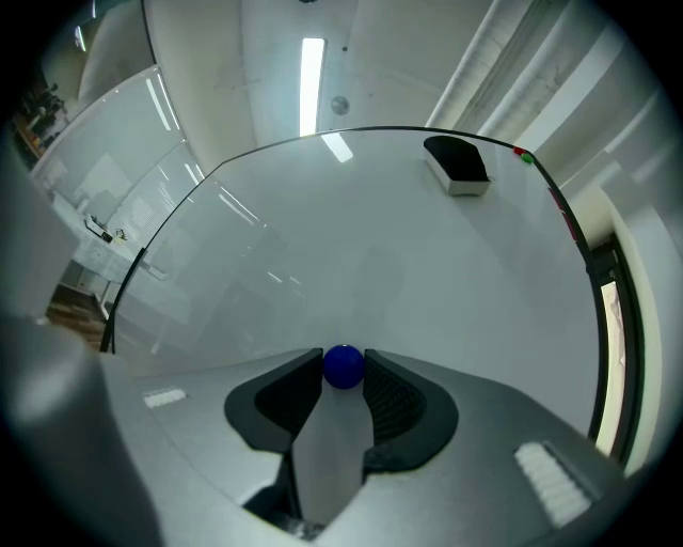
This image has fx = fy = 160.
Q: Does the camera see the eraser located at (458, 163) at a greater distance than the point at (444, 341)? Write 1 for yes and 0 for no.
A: 1
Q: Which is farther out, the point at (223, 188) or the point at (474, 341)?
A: Between the point at (223, 188) and the point at (474, 341), the greater distance from the camera belongs to the point at (223, 188).
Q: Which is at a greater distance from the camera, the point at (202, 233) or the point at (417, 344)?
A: Comparing how far the point at (202, 233) and the point at (417, 344) are from the camera, the farther is the point at (202, 233).
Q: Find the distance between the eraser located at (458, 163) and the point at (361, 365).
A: The direct distance between the eraser located at (458, 163) and the point at (361, 365) works out to 23.4cm.
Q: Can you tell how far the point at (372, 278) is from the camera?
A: From where the picture was taken, the point at (372, 278) is about 13.2cm away.
